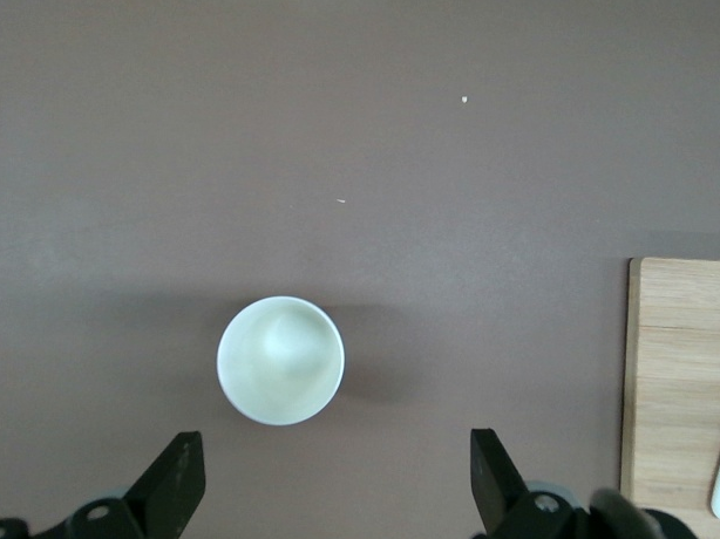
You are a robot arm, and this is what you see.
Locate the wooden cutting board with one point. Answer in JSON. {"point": [685, 387]}
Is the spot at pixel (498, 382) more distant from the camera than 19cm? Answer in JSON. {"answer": true}
